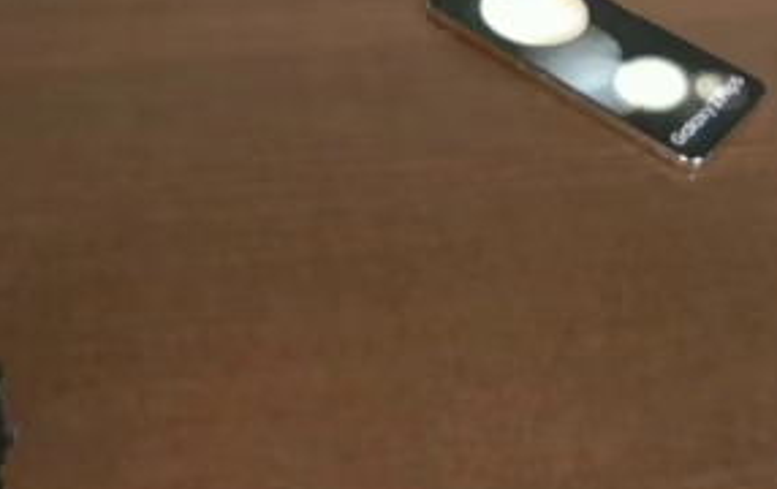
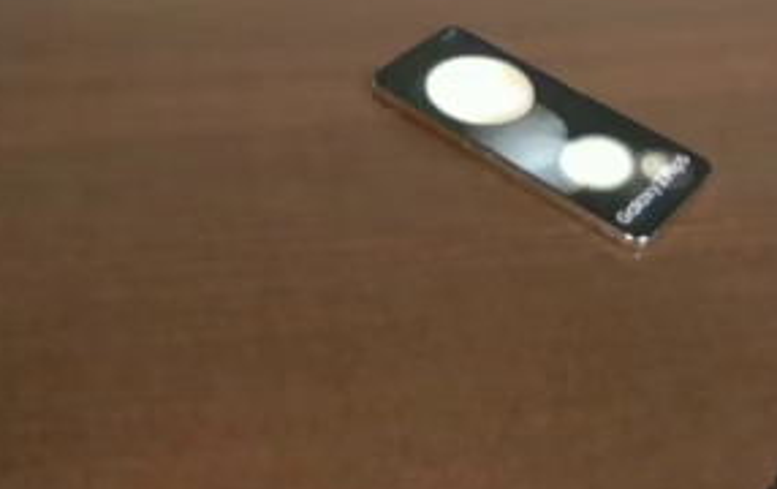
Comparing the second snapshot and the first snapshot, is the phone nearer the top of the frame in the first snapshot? yes
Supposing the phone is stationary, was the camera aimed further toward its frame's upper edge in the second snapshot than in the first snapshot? yes
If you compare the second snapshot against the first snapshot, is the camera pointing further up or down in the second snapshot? up
